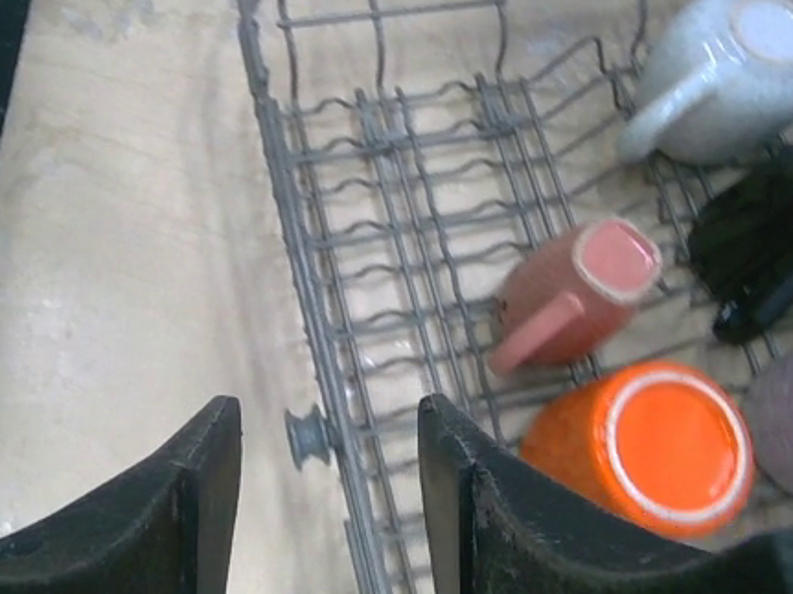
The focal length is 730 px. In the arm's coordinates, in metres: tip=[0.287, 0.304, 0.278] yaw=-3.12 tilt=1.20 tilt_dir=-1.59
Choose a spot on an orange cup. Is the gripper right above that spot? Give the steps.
Orange cup: pixel (650, 442)
Going straight down, the gripper lands at: (296, 502)
Gap right in the image ≈ 0.159 m
Gap up in the image ≈ 0.020 m
Image right, in the arm's axes = (cos(yaw), sin(yaw)) = (cos(-3.12), sin(-3.12)) = (-1.000, -0.022)
Image up, in the arm's axes = (-sin(yaw), cos(yaw)) = (0.022, -1.000)
Move = gap right × image right + gap up × image up = 0.159 × (-1.000, -0.022) + 0.020 × (0.022, -1.000) = (-0.159, -0.023) m
Target = tip + move = (0.287, 0.304) + (-0.159, -0.023) = (0.128, 0.281) m
Distance to move = √((-0.159)² + (-0.023)²) = 0.161 m
Lined up (within 0.02 m)? 0.161 ≥ 0.02, so no
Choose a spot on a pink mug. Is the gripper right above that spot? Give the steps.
Pink mug: pixel (576, 289)
Going straight down, the gripper lands at: (296, 502)
Gap right in the image ≈ 0.134 m
Gap up in the image ≈ 0.095 m
Image right, in the arm's axes = (cos(yaw), sin(yaw)) = (cos(-3.12), sin(-3.12)) = (-1.000, -0.022)
Image up, in the arm's axes = (-sin(yaw), cos(yaw)) = (0.022, -1.000)
Move = gap right × image right + gap up × image up = 0.134 × (-1.000, -0.022) + 0.095 × (0.022, -1.000) = (-0.132, -0.098) m
Target = tip + move = (0.287, 0.304) + (-0.132, -0.098) = (0.155, 0.206) m
Distance to move = √((-0.132)² + (-0.098)²) = 0.164 m
Lined up (within 0.02 m)? 0.164 ≥ 0.02, so no
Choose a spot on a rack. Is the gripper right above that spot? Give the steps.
Rack: pixel (442, 65)
Going straight down, the gripper lands at: (296, 502)
Gap right in the image ≈ 0.097 m
Gap up in the image ≈ 0.292 m
Image right, in the arm's axes = (cos(yaw), sin(yaw)) = (cos(-3.12), sin(-3.12)) = (-1.000, -0.022)
Image up, in the arm's axes = (-sin(yaw), cos(yaw)) = (0.022, -1.000)
Move = gap right × image right + gap up × image up = 0.097 × (-1.000, -0.022) + 0.292 × (0.022, -1.000) = (-0.091, -0.294) m
Target = tip + move = (0.287, 0.304) + (-0.091, -0.294) = (0.196, 0.010) m
Distance to move = √((-0.091)² + (-0.294)²) = 0.308 m
Lined up (within 0.02 m)? 0.308 ≥ 0.02, so no
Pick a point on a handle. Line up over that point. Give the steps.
Handle: pixel (683, 96)
Going straight down, the gripper lands at: (296, 502)
Gap right in the image ≈ 0.216 m
Gap up in the image ≈ 0.217 m
Image right, in the arm's axes = (cos(yaw), sin(yaw)) = (cos(-3.12), sin(-3.12)) = (-1.000, -0.022)
Image up, in the arm's axes = (-sin(yaw), cos(yaw)) = (0.022, -1.000)
Move = gap right × image right + gap up × image up = 0.216 × (-1.000, -0.022) + 0.217 × (0.022, -1.000) = (-0.211, -0.222) m
Target = tip + move = (0.287, 0.304) + (-0.211, -0.222) = (0.076, 0.082) m
Distance to move = √((-0.211)² + (-0.222)²) = 0.306 m
Lined up before moving (within 0.02 m)? 0.306 ≥ 0.02, so no
